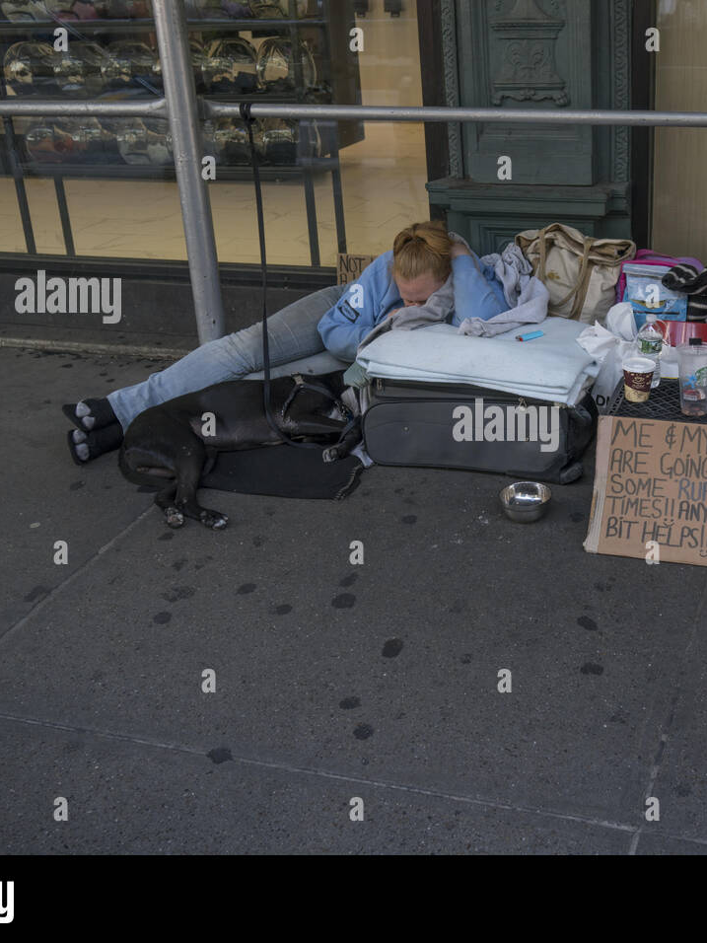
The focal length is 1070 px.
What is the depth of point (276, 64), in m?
5.371
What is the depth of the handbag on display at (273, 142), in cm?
559.0
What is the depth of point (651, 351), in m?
3.869
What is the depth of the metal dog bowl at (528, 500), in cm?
379.5
